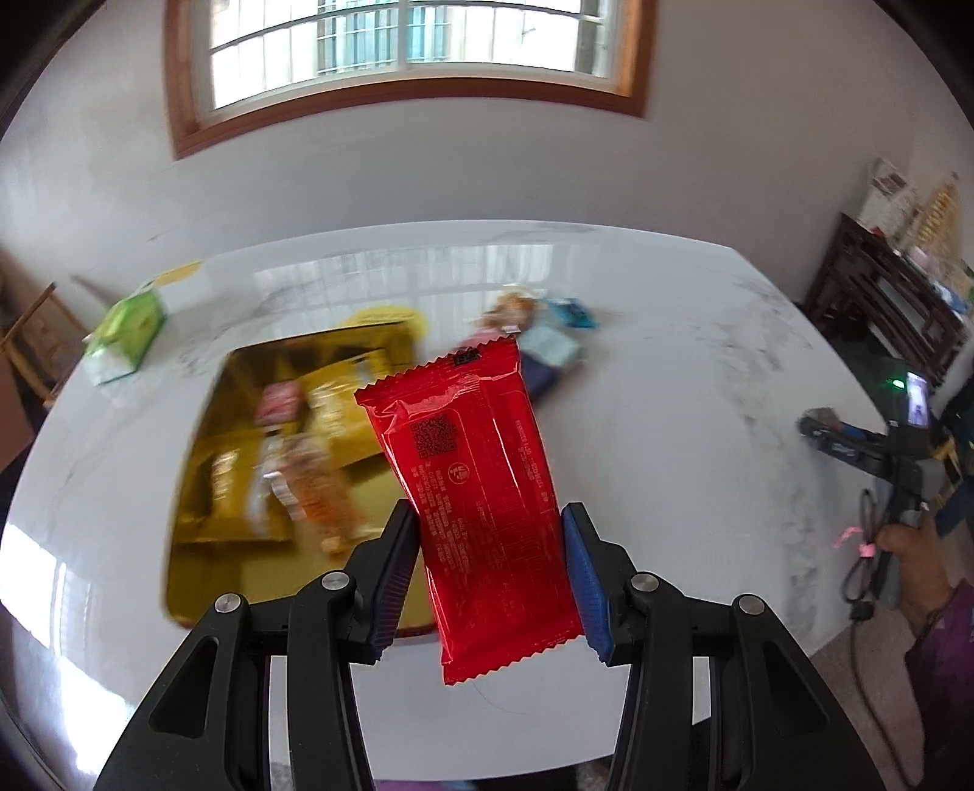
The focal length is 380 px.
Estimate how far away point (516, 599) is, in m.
0.103
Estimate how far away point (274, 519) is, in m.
0.211
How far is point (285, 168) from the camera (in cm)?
83.4
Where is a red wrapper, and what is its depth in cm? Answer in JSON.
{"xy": [455, 426], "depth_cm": 11.6}
